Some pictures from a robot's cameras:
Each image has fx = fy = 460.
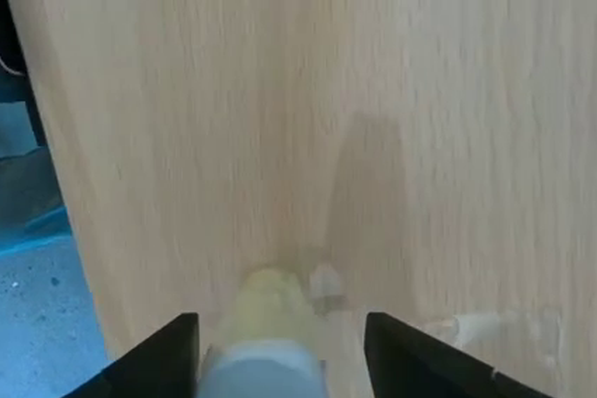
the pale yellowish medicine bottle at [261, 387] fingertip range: 2.9 cm
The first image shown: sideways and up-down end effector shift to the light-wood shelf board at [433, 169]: 4.2 cm to the right / 3.2 cm up
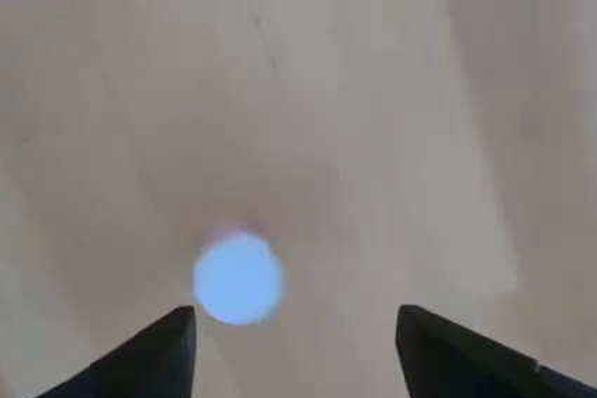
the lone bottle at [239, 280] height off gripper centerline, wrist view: 0.1 cm up
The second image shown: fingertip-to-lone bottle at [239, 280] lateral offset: 1.3 cm to the left
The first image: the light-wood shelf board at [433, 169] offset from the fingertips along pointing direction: 3.5 cm
